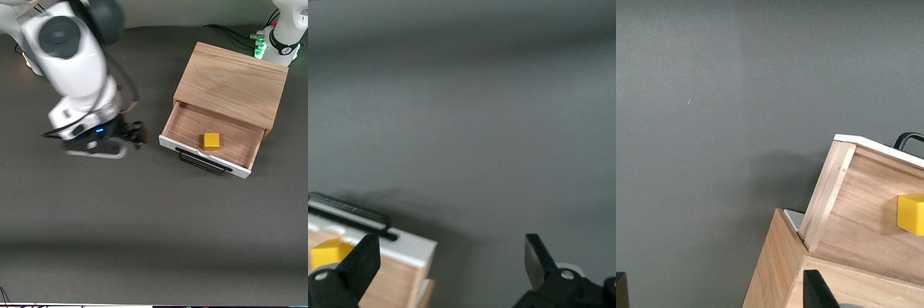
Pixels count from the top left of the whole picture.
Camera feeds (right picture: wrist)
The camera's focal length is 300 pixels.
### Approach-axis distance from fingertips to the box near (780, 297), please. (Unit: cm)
24 cm forward.

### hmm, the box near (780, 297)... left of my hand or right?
Right!

